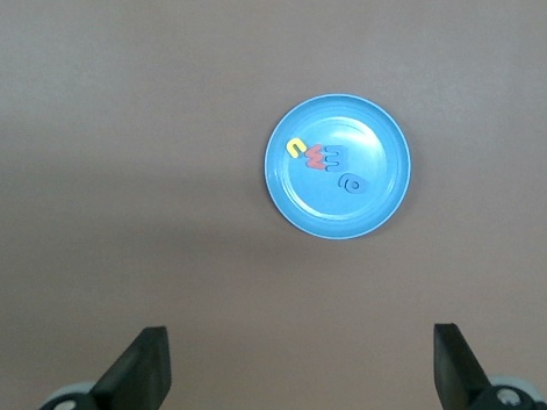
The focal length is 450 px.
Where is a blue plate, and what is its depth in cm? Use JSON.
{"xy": [342, 213], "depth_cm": 63.1}
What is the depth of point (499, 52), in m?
0.61
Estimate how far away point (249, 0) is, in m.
0.61
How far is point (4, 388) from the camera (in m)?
0.67
